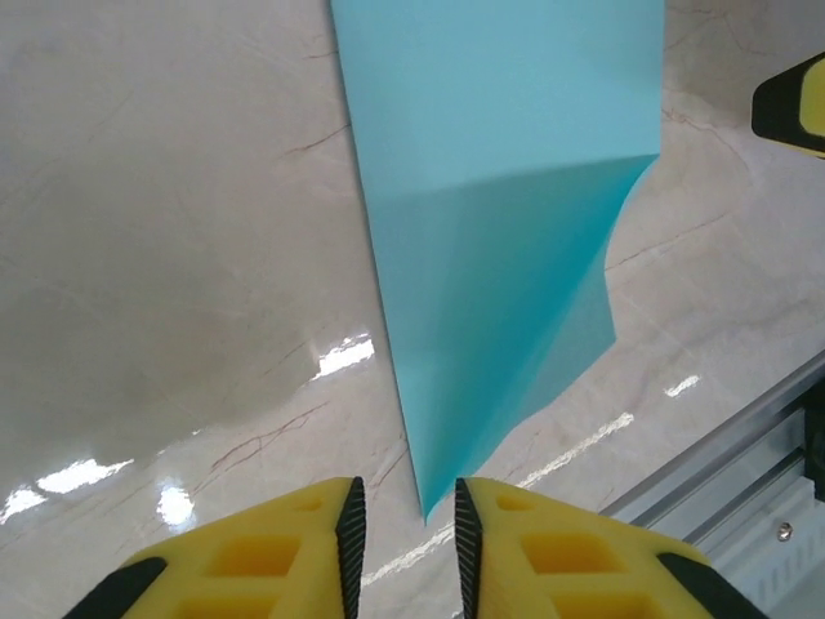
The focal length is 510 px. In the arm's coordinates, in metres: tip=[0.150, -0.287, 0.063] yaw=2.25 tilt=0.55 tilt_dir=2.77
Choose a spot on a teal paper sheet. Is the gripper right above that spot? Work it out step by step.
Teal paper sheet: at (504, 195)
Going straight down, the gripper lands at: (323, 415)
Error right in the picture ≈ 0.055 m
Error up in the picture ≈ 0.057 m
Picture right, in the arm's axes = (cos(yaw), sin(yaw)) = (cos(2.25), sin(2.25)) = (-0.628, 0.778)
Picture up, in the arm's axes = (-sin(yaw), cos(yaw)) = (-0.778, -0.628)
Move = error right × picture right + error up × picture up = 0.055 × (-0.628, 0.778) + 0.057 × (-0.778, -0.628) = (-0.079, 0.007) m
New position = tip + move = (0.150, -0.287) + (-0.079, 0.007) = (0.071, -0.280) m
Length of the move = √((-0.079)² + 0.007²) = 0.079 m
Lined up (within 0.02 m)? 0.079 ≥ 0.02, so no
